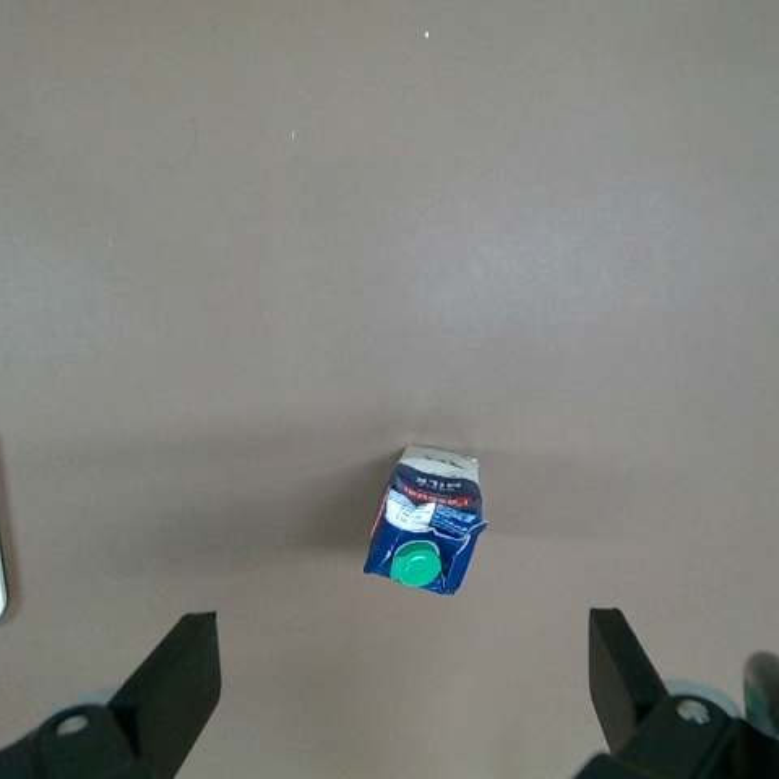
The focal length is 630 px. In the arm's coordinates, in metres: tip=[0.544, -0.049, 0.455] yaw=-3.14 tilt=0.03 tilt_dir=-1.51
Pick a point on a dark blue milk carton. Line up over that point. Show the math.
Dark blue milk carton: pixel (429, 526)
Where the gripper would land: (431, 415)
Error right in the image ≈ 0.002 m
Error up in the image ≈ -0.052 m
Image right, in the arm's axes = (cos(yaw), sin(yaw)) = (cos(-3.14), sin(-3.14)) = (-1.000, -0.002)
Image up, in the arm's axes = (-sin(yaw), cos(yaw)) = (0.002, -1.000)
Move = error right × image right + error up × image up = 0.002 × (-1.000, -0.002) + (-0.052) × (0.002, -1.000) = (-0.002, 0.052) m
New position = tip + move = (0.544, -0.049) + (-0.002, 0.052) = (0.542, 0.003) m
Length of the move = √((-0.002)² + 0.052²) = 0.052 m
Already lined up (within 0.02 m)? 0.052 ≥ 0.02, so no
